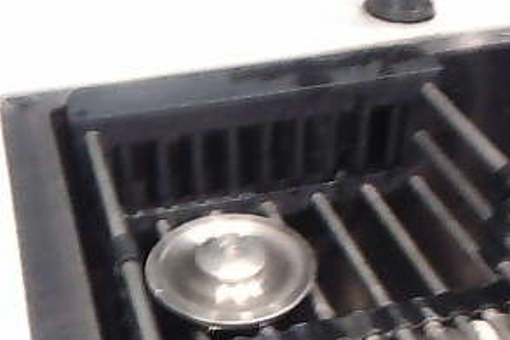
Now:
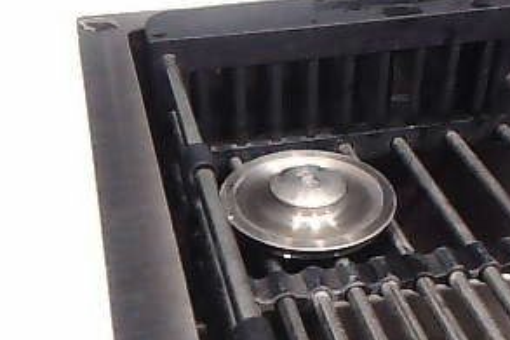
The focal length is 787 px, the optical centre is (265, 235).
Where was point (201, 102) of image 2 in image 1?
[124, 171]
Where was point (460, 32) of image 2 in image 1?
[368, 97]
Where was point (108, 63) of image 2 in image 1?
[31, 141]
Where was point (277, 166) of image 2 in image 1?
[201, 235]
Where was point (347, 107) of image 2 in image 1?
[266, 166]
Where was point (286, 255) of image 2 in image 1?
[212, 327]
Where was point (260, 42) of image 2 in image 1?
[179, 116]
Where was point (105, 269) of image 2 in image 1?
out of view
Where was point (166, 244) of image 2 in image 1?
out of view
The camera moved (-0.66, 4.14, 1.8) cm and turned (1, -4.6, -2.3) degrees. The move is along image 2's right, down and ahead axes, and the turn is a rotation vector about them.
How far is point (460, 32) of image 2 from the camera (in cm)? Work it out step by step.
Same point in image 1: (368, 97)
Lens distortion: small
Without the rotation = (368, 97) rotated by (-1, 4.6, 2.3) degrees = (438, 115)
Disparity in y = 115 - 32 = 83 px
Pixels from centre = 115 - 235 = -120 px
Depth = (focal length * move down - pixels from centre * move ahead) / disparity = (787 * 4.14 - (-120) * 1.8) / 83 = (3258.18 - (-216)) / 83 = 3474.18 / 83 = 41.9 cm
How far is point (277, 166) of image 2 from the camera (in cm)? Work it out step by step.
Same point in image 1: (201, 235)
Lens distortion: small
Without the rotation = (201, 235) rotated by (-1, 4.6, 2.3) degrees = (264, 247)
Disparity in y = 247 - 166 = 81 px
Pixels from centre = 247 - 235 = 12 px
Depth = (focal length * move down - pixels from centre * move ahead) / disparity = (787 * 4.14 - 12 * 1.8) / 81 = (3258.18 - 21.6) / 81 = 3236.58 / 81 = 40.0 cm
